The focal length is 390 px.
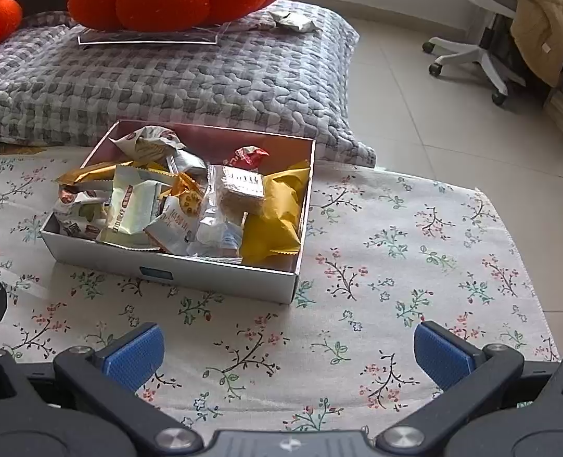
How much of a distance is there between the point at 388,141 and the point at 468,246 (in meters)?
0.810

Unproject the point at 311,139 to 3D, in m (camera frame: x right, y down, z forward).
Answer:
(0.036, -0.105, 0.447)

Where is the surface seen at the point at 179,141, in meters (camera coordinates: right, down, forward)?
(-0.120, -0.103, 0.438)

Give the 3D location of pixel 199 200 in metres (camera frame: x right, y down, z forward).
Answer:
(-0.076, -0.026, 0.352)

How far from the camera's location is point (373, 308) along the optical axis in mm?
360

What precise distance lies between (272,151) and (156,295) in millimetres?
220

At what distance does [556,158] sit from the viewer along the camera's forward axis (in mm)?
1290

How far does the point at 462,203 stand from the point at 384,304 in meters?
0.218

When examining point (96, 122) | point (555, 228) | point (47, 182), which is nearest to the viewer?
point (47, 182)

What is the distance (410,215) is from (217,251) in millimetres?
251

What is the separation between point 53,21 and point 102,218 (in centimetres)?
66.7

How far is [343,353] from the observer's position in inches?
12.78

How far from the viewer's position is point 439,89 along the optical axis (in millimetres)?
1498

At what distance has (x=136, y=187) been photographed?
351 mm

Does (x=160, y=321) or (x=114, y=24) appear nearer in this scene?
(x=160, y=321)

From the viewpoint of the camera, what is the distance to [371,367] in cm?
31.7

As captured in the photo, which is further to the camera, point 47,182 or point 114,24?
point 114,24

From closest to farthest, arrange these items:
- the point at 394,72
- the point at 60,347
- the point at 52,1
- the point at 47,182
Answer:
the point at 60,347 < the point at 47,182 < the point at 52,1 < the point at 394,72

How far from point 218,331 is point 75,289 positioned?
0.151 metres

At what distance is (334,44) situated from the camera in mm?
695

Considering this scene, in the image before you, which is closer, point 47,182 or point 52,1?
point 47,182

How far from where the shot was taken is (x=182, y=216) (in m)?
0.336

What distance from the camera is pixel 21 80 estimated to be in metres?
0.466
